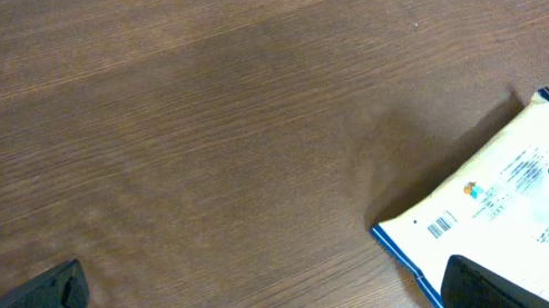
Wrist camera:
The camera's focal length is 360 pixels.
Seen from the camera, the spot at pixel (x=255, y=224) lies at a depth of 344 mm.
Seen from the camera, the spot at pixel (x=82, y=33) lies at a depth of 345 mm.
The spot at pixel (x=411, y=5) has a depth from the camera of 378 mm.
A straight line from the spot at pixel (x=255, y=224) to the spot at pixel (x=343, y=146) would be 114 mm long.
